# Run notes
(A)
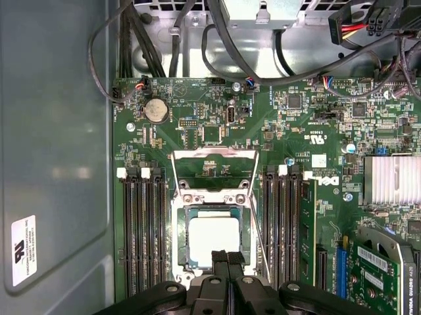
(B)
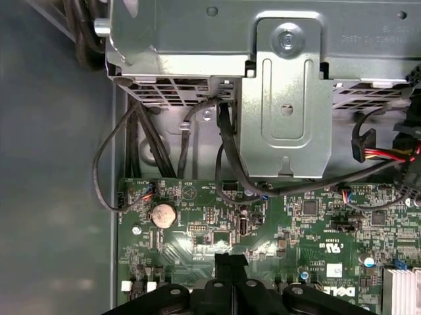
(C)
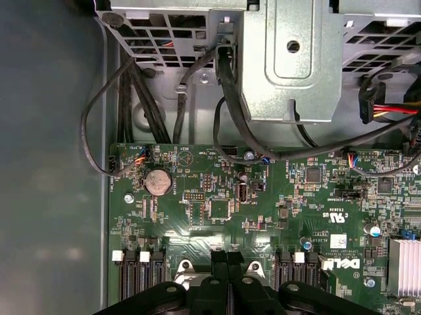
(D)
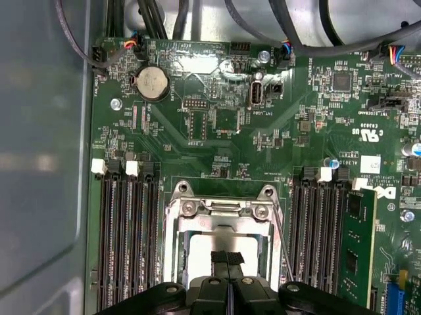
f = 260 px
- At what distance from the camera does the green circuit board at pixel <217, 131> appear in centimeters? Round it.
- Around 17 centimeters.
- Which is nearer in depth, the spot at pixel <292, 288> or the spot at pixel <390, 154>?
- Pretty sure it's the spot at pixel <292, 288>.
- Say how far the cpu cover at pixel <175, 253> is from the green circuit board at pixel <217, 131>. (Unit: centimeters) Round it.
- 8 centimeters
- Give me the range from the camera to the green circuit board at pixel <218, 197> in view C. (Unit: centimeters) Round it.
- About 21 centimeters from the camera.
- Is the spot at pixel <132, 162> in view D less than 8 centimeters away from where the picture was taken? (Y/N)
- N
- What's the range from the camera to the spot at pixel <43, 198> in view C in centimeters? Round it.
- It's about 13 centimeters away.
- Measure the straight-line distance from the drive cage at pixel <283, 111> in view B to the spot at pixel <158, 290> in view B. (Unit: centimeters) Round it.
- Roughly 10 centimeters.
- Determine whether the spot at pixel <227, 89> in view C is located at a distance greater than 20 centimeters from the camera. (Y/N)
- N
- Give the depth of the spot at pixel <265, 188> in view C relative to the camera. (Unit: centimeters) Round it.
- That's 21 centimeters.
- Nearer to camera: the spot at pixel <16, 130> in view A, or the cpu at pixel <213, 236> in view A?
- The spot at pixel <16, 130> in view A.
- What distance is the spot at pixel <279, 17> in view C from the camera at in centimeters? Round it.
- Looks like 12 centimeters.
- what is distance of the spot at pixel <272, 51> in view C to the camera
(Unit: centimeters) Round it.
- Approximately 12 centimeters.
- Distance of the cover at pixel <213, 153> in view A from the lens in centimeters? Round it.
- Looks like 23 centimeters.
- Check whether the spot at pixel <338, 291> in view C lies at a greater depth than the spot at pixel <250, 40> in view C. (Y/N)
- Y
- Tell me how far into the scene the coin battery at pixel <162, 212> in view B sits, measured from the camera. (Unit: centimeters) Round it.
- Its depth is about 21 centimeters.
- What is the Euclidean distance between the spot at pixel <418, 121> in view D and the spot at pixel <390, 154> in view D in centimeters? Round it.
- Roughly 3 centimeters in a straight line.
